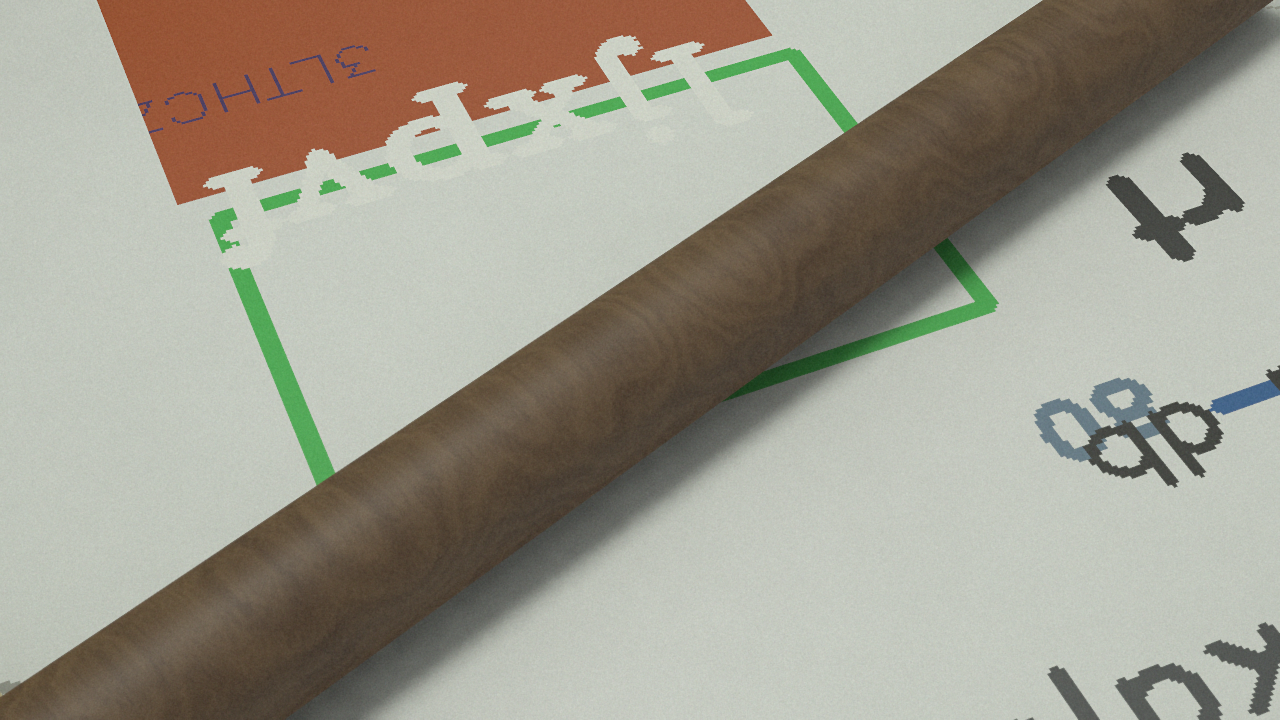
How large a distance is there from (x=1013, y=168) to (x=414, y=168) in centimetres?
10.8

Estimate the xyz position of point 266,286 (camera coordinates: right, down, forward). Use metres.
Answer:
(-0.065, -0.013, 0.357)

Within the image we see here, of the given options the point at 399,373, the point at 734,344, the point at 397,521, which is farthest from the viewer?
the point at 399,373

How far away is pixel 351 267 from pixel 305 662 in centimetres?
9.8

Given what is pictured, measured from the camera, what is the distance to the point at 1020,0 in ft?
1.335

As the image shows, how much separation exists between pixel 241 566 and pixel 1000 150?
0.480 ft

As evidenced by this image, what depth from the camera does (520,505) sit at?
0.976 feet

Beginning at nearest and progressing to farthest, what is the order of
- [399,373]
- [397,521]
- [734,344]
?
[397,521], [734,344], [399,373]

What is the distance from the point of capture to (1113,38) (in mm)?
360

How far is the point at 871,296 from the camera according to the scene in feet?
1.148

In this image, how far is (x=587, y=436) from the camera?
30.3cm

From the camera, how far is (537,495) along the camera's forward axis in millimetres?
299

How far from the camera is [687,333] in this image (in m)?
0.313

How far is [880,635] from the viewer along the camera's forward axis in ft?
0.986

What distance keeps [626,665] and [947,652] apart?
0.046m

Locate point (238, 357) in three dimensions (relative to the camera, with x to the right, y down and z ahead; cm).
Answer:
(-6.7, 0.0, 34.5)

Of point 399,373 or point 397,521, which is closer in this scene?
point 397,521

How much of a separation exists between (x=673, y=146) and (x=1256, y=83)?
11.0 cm

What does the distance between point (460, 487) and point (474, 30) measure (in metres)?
0.141

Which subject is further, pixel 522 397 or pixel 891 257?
pixel 891 257

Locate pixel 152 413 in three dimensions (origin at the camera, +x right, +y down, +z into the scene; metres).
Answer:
(-0.080, 0.009, 0.337)

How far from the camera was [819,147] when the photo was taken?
378 millimetres

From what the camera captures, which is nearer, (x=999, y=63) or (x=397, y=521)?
(x=397, y=521)
